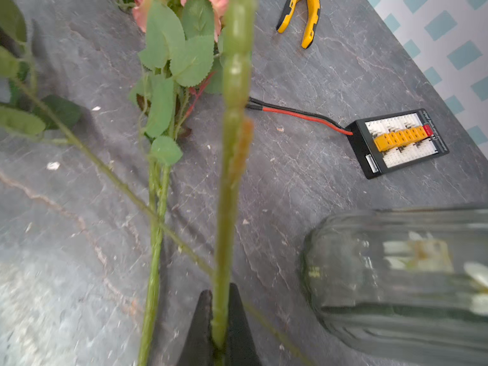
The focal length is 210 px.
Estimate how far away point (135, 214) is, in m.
0.177
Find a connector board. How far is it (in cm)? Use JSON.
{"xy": [398, 140], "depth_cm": 26.4}
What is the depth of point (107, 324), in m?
0.150
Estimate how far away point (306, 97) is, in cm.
27.6
